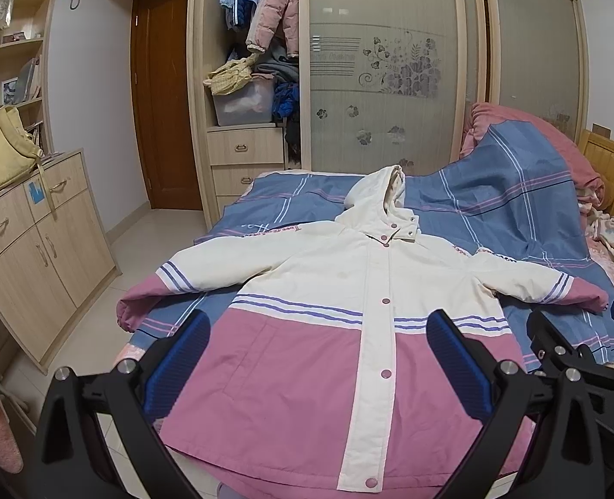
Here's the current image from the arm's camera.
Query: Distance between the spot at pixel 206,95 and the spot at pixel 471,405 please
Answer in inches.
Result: That's roughly 61.6 inches.
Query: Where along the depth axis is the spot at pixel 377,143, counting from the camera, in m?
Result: Around 1.206 metres.
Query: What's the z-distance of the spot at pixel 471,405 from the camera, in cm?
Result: Its depth is about 6.3 centimetres.
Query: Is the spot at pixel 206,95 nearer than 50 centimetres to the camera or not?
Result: No.
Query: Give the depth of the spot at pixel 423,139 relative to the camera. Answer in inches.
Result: The camera is 45.8 inches from the spot at pixel 423,139.
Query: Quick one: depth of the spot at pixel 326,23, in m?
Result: About 0.893 metres.
